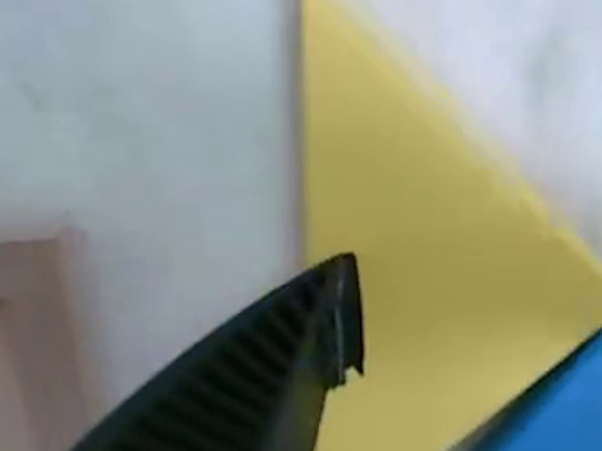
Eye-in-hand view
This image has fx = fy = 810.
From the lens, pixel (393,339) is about 128 mm away.
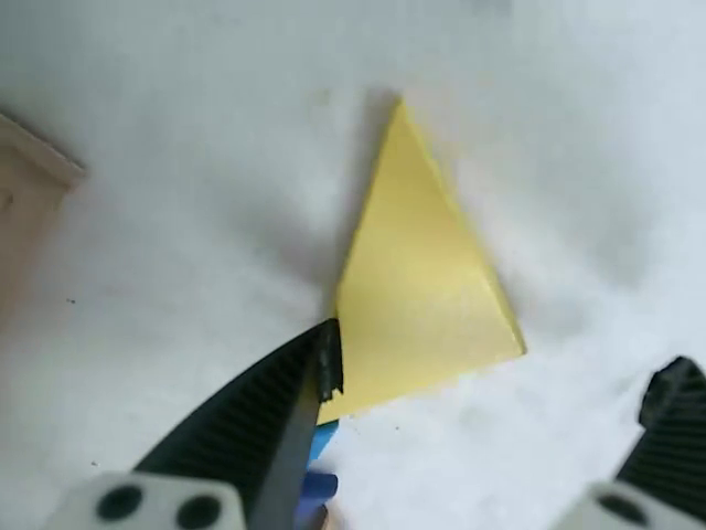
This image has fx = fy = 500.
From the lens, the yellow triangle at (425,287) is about 115 mm away.
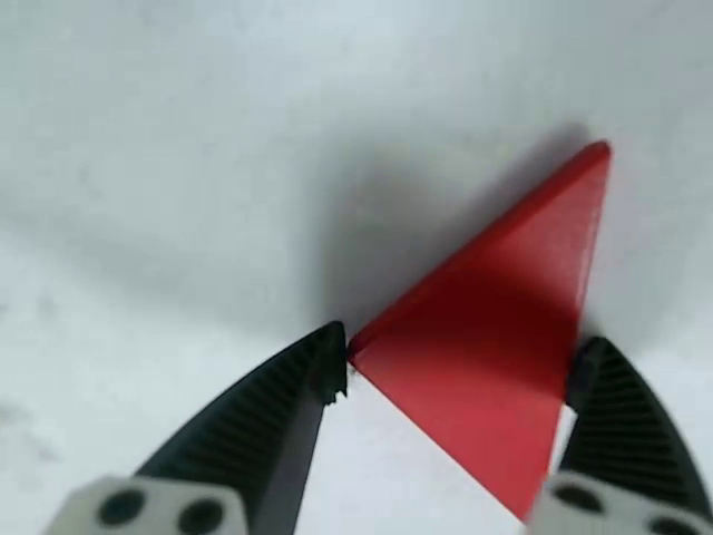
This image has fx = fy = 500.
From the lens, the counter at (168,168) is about 123 mm away.
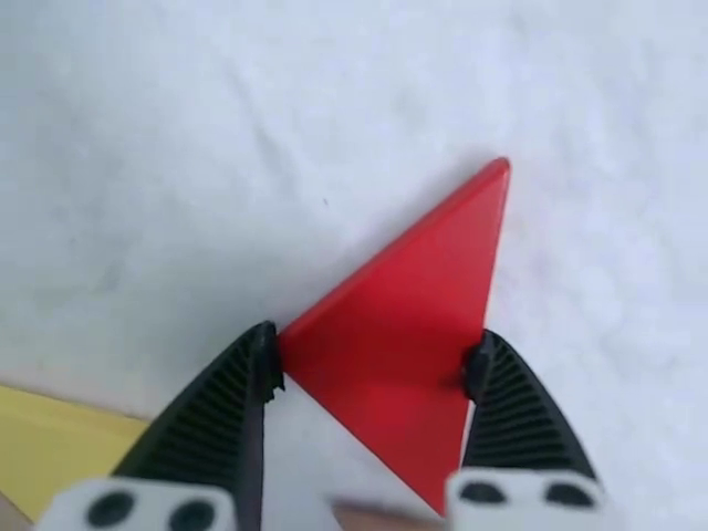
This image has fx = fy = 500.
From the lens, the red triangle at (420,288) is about 110 mm away.
